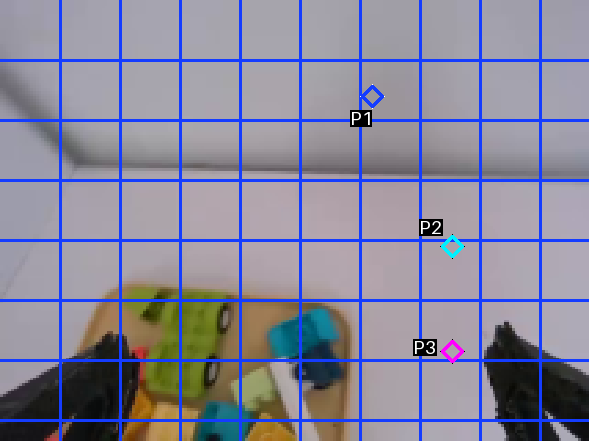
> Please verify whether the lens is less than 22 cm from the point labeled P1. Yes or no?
No
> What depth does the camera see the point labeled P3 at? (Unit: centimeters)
Depth: 31.4 cm.
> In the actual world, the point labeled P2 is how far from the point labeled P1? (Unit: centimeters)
About 17.3 cm.
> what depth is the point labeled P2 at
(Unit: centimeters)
I'd estimate 36.4 cm.
